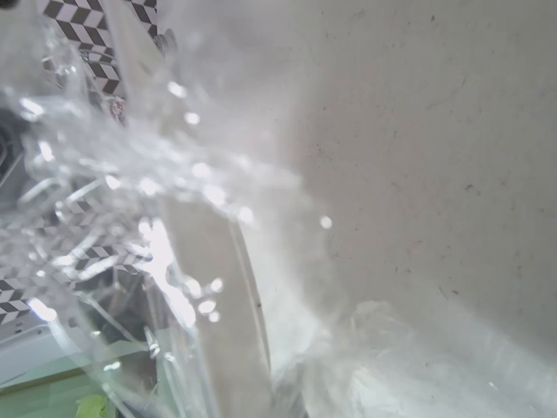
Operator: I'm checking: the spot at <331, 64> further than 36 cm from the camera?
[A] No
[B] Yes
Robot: [A] No
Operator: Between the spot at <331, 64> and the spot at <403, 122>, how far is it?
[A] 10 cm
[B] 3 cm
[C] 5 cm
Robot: [C] 5 cm
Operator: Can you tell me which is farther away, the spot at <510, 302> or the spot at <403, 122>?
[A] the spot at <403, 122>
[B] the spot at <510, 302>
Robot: [A] the spot at <403, 122>
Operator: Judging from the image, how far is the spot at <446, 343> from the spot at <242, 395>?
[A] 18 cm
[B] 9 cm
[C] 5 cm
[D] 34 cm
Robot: [B] 9 cm
